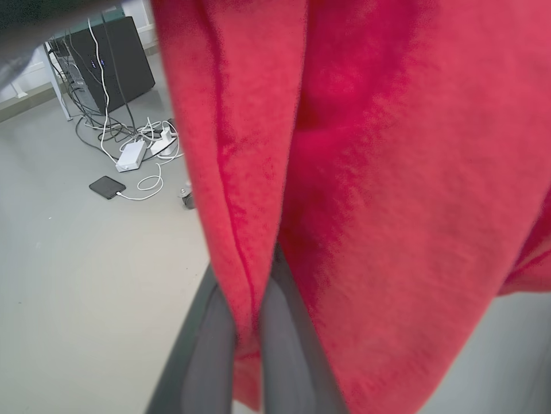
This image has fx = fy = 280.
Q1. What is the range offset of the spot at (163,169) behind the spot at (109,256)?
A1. 32.4 centimetres

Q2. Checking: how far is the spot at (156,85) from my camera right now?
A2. 207.1 centimetres

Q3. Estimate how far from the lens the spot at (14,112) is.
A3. 198.0 centimetres

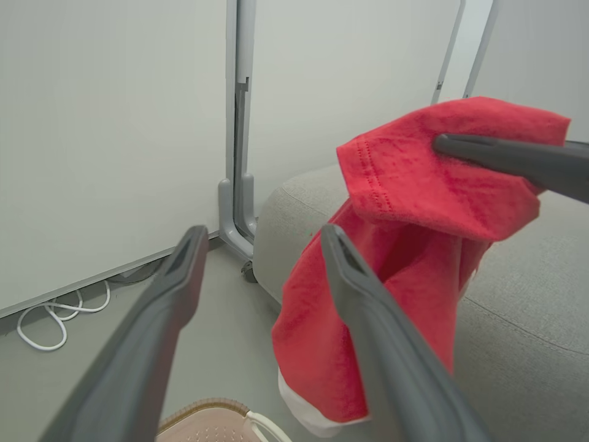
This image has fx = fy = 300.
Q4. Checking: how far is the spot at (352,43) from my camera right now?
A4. 90.3 centimetres

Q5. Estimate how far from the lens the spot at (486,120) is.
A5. 15.7 centimetres

